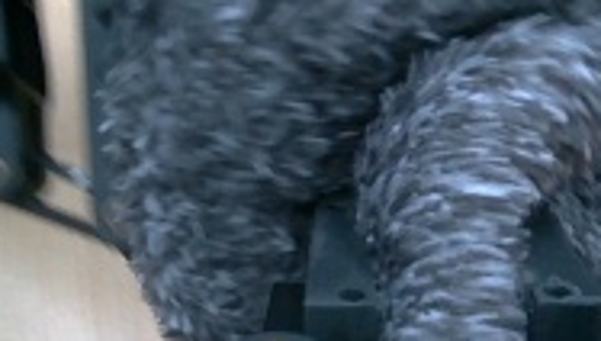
how far away is the grey fuzzy cloth @ (441, 178) from pixel (56, 242)
I need it in millimeters. Leave out the unit.
Answer: 220
How far is pixel (519, 123) from where the picture was taken? I need it in millimeters. Leave out the unit.
Answer: 82
What's the depth to the grey fuzzy cloth @ (441, 178)? I need it in millimeters. Leave out the unit.
Answer: 81
